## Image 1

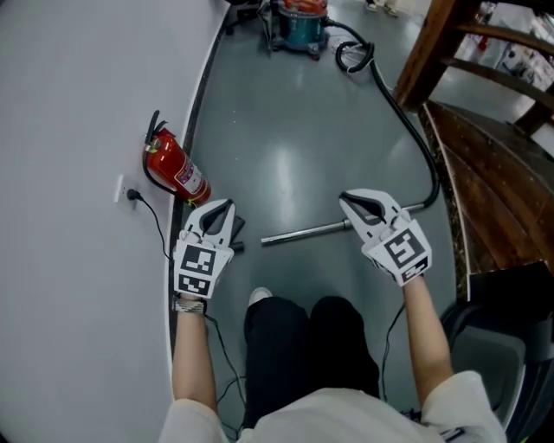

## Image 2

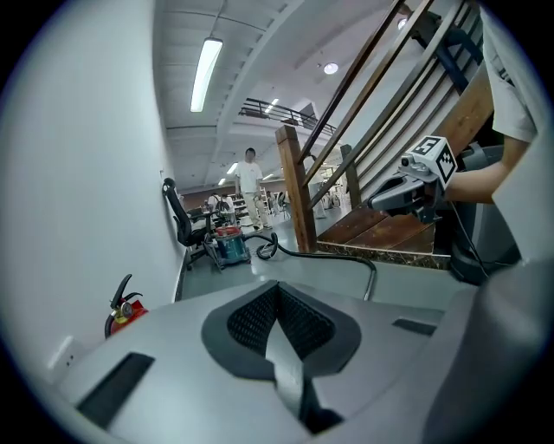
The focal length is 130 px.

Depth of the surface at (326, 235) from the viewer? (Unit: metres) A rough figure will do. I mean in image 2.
1.2 m
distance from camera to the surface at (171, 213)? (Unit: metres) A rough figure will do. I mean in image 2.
1.6 m
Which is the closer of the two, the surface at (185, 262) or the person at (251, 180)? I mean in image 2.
the surface at (185, 262)
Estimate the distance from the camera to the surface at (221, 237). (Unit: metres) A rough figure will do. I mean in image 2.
1.3 m
